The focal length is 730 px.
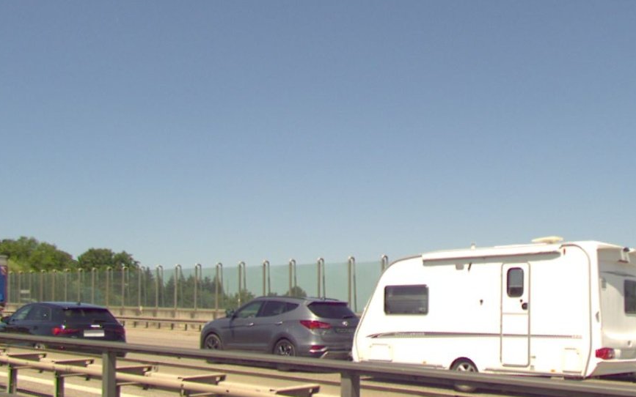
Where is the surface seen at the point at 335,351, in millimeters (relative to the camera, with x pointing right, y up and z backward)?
(371, -3051, -14865)

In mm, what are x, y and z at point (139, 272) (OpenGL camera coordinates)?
(-10844, -4453, -45717)

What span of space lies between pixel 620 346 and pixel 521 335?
1.68 m

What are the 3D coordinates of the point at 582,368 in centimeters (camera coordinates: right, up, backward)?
(406, -252, -1071)

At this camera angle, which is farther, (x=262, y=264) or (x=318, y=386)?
(x=262, y=264)

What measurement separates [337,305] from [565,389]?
5793mm

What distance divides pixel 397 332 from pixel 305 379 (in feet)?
7.36

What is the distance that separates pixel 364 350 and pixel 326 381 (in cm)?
100

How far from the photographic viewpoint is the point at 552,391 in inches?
438

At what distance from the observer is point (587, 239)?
1100cm

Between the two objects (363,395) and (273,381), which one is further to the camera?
(273,381)

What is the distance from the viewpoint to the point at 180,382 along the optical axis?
7408mm

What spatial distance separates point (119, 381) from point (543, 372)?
22.2 ft

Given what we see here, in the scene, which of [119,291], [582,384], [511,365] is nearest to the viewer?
[582,384]

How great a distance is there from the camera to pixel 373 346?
1410 centimetres

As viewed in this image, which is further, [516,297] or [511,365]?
[516,297]

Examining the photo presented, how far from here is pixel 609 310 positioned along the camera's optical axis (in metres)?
10.5

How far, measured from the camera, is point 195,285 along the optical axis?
41.2m

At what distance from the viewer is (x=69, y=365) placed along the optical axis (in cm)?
875

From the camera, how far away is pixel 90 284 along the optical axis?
49.7 meters

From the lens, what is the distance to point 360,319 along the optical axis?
47.7 ft

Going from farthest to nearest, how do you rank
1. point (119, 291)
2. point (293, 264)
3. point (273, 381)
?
point (119, 291), point (293, 264), point (273, 381)

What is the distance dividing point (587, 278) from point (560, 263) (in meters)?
0.52
